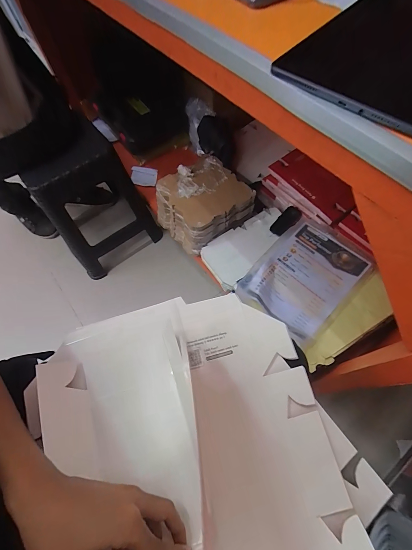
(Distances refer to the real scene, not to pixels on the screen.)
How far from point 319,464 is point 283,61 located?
1.527 feet

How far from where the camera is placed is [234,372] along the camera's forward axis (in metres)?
0.37

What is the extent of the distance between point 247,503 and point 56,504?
220 millimetres

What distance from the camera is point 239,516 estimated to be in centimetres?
32.5

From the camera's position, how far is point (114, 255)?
107.2cm

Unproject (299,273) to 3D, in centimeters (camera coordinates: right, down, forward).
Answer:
(25.0, -0.3, 73.0)

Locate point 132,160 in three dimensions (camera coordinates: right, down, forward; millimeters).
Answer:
(-305, -470, 1122)

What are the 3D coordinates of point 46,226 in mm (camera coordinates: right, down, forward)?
(-716, -216, 1219)

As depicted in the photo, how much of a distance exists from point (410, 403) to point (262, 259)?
65.4 cm

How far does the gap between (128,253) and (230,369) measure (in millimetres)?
888

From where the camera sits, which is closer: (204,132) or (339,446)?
(339,446)

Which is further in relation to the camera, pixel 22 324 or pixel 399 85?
pixel 22 324

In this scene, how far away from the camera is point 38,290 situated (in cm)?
128.3

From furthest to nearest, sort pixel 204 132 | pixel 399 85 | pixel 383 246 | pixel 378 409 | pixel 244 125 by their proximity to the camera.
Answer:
pixel 244 125 > pixel 204 132 > pixel 378 409 > pixel 399 85 > pixel 383 246

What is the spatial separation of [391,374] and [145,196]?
985 millimetres

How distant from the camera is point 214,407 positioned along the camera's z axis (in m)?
0.36

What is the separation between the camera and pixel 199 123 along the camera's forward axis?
1.03m

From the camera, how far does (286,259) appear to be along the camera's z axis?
0.75 meters

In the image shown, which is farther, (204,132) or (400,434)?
(204,132)

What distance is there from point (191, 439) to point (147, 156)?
3.501 ft

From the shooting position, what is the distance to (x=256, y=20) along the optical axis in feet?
1.14

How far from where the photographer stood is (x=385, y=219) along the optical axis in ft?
0.84

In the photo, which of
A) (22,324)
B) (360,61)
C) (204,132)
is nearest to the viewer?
(360,61)
